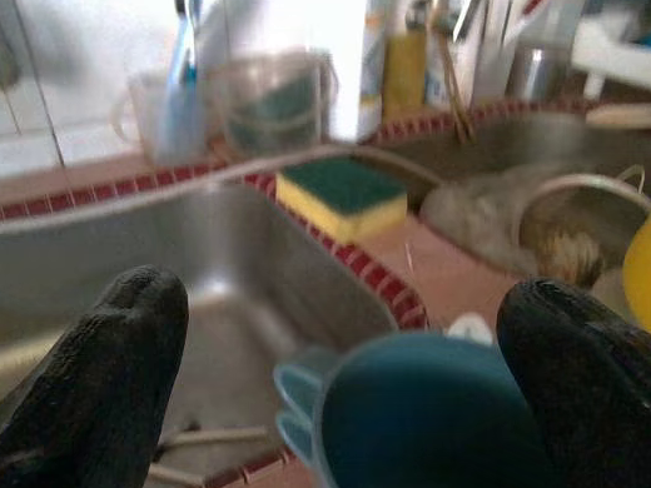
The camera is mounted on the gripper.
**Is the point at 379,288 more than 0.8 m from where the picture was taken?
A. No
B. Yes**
A.

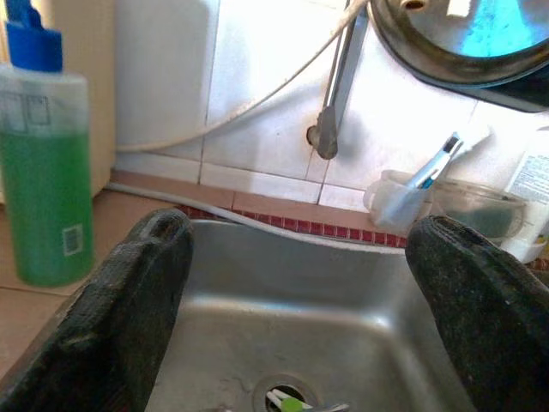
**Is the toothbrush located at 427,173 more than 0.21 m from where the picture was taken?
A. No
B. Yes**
B.

